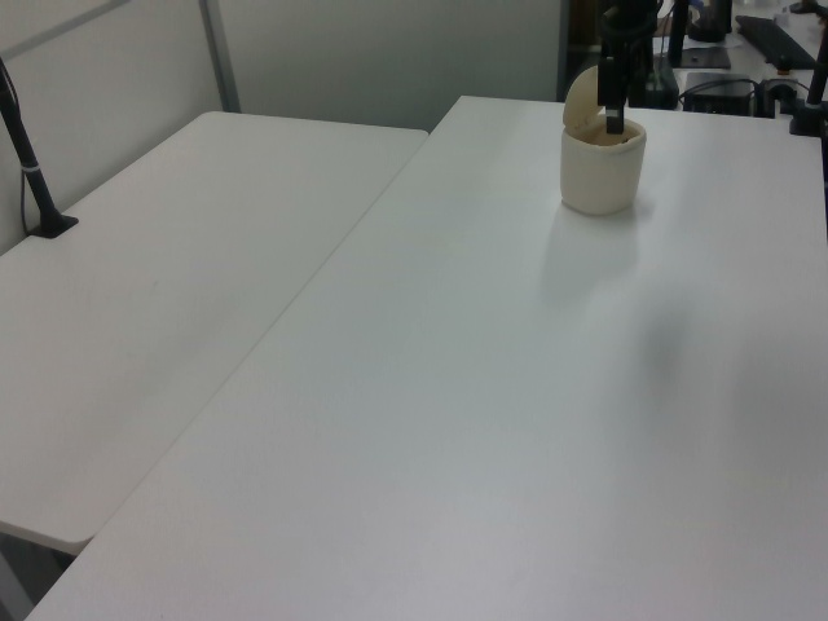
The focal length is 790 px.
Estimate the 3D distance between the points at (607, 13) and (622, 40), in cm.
3.8
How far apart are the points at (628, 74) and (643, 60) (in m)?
0.05
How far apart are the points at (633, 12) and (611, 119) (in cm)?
13.1
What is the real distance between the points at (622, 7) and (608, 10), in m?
0.02
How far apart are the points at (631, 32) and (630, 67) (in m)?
0.05
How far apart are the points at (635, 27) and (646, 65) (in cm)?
8.8
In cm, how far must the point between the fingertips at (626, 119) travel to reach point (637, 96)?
4.6
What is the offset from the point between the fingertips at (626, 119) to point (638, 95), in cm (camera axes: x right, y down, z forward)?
2.1, -3.8, 1.8
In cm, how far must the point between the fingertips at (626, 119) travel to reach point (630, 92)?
4.9
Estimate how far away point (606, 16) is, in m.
0.97
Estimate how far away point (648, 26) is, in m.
0.97
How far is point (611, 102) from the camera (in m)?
0.98
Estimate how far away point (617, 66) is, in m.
0.96
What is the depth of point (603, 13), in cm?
97.0
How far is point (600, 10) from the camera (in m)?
0.97
